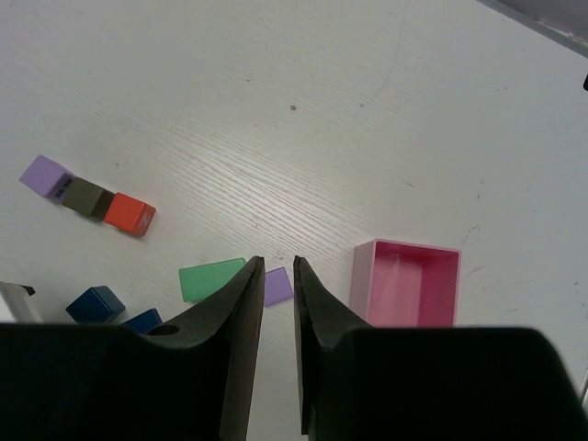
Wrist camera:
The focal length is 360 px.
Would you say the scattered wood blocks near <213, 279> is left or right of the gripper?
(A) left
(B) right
(A) left
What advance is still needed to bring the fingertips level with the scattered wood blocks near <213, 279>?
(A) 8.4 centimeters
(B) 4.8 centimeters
(A) 8.4 centimeters
